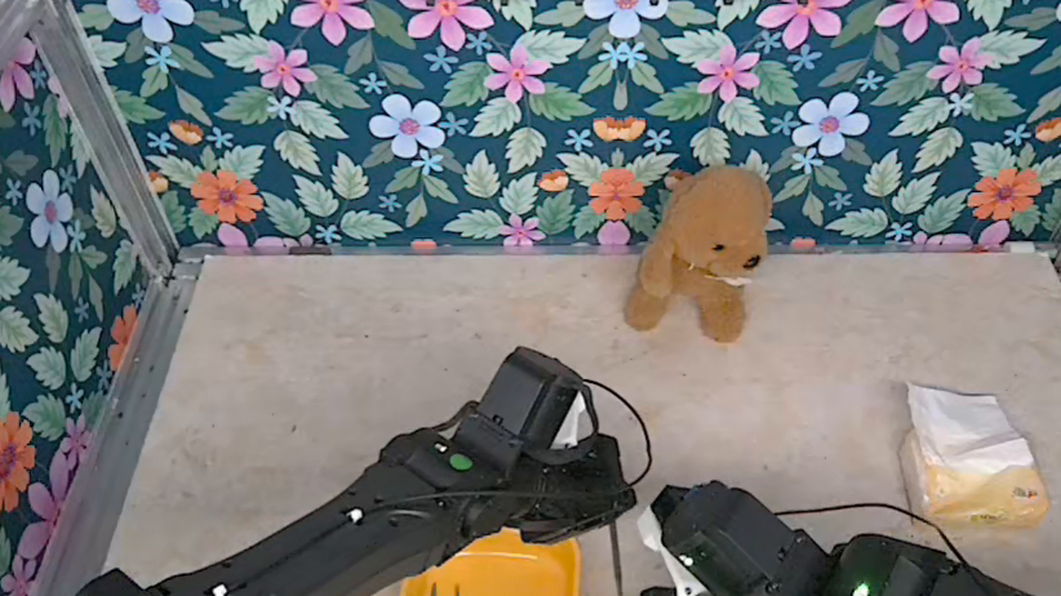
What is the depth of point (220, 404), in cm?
109.5
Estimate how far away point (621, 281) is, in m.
1.202
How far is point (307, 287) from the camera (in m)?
1.204
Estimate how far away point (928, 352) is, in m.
1.135
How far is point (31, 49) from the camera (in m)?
0.992
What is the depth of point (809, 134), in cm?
114.0
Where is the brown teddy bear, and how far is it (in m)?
(707, 245), 1.018 m
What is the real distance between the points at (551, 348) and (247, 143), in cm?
44.4
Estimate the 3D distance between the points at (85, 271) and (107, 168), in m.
0.131
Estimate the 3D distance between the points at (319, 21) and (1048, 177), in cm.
89.5
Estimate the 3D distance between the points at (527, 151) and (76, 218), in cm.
52.8
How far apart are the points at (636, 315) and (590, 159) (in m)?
0.202
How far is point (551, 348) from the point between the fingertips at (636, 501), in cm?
33.6
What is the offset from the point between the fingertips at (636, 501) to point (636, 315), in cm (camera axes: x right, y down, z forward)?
2.2, -17.3, 29.9
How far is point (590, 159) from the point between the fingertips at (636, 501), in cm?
48.9
